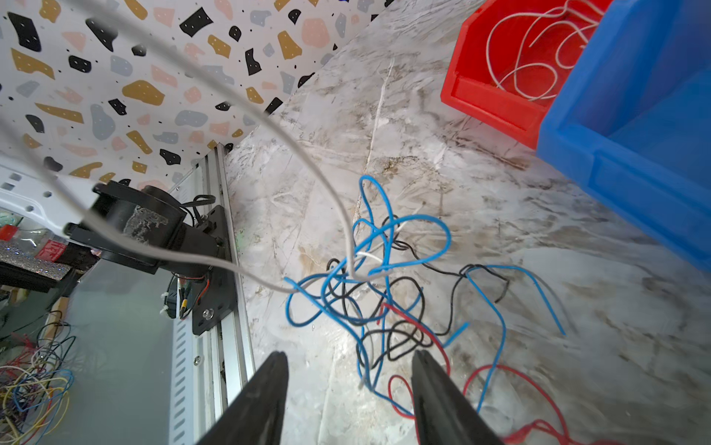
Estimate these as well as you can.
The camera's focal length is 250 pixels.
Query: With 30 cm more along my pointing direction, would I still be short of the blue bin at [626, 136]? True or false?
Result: False
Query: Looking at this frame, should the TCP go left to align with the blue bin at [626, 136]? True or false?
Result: False
